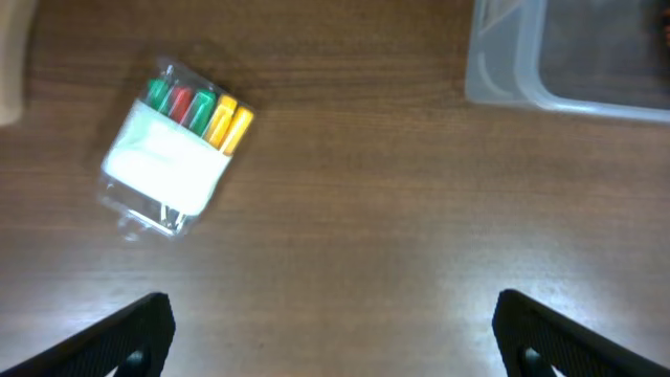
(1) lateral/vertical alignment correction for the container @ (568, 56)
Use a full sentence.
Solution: For a straight-on approach to the container @ (568, 56), shift the end effector 170 millimetres to the right and 52 millimetres up.
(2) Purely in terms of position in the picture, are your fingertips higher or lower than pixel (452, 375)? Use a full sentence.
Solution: In the picture, the fingertips appear higher than pixel (452, 375).
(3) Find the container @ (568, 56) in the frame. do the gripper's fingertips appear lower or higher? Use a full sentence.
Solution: The gripper's fingertips are lower in the frame.
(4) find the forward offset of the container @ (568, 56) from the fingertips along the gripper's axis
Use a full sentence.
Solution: In the pointing direction, the distance still to close between the jaws and the container @ (568, 56) is 193 millimetres.
